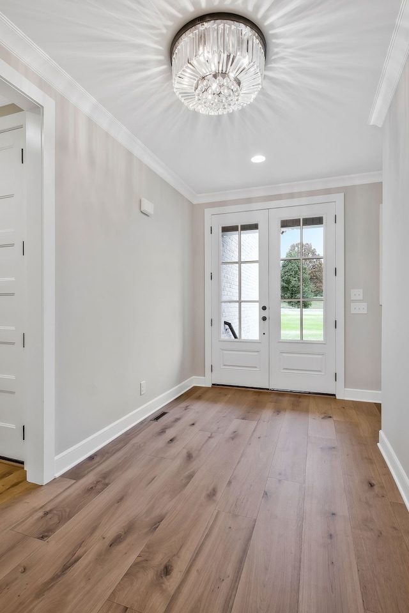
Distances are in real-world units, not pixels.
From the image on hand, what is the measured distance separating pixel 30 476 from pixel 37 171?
182cm

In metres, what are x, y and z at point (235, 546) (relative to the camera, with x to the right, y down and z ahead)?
(0.14, 1.07, 1.45)

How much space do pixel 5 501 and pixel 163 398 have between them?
1.78m

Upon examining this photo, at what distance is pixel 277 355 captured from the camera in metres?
3.94

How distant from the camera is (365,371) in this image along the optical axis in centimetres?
359

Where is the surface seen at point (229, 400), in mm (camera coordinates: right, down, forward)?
(272, 1044, 3607)

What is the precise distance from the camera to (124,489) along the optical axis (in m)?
1.89

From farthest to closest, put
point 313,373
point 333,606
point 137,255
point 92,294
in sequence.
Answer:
point 313,373 > point 137,255 > point 92,294 > point 333,606

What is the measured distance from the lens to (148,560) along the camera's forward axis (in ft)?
4.48

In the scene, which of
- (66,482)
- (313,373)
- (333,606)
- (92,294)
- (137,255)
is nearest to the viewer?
(333,606)

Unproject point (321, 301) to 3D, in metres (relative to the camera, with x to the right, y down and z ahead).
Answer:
(1.35, -0.06, 3.78)

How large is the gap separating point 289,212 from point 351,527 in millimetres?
3192

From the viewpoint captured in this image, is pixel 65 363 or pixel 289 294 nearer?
pixel 65 363

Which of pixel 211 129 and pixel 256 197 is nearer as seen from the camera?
pixel 211 129

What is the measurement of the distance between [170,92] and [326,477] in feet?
8.85

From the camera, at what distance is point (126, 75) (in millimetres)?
2029

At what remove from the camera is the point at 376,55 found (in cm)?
184

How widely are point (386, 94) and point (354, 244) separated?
173cm

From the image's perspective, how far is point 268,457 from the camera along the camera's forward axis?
2.29 m

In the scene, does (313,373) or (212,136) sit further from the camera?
(313,373)

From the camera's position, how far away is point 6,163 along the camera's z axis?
2229 millimetres

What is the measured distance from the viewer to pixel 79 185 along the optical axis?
2.23m

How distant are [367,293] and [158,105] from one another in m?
2.79
